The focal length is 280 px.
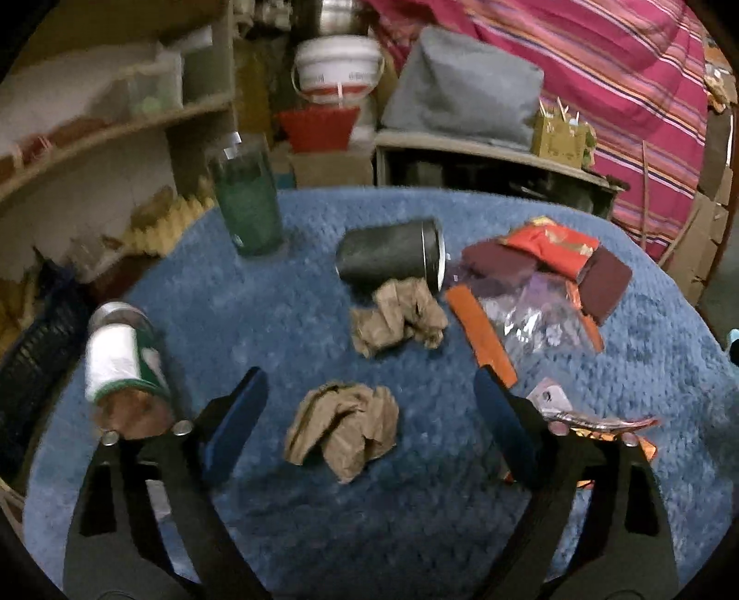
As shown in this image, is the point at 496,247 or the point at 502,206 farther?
the point at 502,206

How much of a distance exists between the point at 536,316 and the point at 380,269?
12.0 centimetres

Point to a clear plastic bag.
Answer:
[531, 314]

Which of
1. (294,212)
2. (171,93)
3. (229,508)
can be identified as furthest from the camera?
(171,93)

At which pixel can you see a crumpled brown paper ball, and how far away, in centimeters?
[344, 427], 11.1 centimeters

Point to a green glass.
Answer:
(247,203)

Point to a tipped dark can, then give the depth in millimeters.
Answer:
[393,254], 192 millimeters

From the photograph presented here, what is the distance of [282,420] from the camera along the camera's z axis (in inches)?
5.70

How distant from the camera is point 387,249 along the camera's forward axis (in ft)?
0.64

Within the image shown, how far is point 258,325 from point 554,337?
21.9cm

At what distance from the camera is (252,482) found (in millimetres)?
114

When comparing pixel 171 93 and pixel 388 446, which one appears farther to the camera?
pixel 171 93

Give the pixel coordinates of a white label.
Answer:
(122, 364)

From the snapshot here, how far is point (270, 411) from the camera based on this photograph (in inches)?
5.88

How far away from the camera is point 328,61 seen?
652 mm

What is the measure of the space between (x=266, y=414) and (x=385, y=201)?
0.985 feet

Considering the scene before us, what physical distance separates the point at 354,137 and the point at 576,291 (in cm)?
80.5

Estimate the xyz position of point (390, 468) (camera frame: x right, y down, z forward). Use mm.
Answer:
(11, 87, 124)

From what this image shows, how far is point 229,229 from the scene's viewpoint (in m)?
0.24

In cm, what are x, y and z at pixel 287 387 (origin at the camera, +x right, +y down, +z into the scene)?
(-5.0, 5.7, 16.2)

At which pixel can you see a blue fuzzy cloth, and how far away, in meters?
(277, 323), 0.207 meters

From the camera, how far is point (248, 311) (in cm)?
21.8

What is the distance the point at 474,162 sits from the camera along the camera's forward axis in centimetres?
78.3
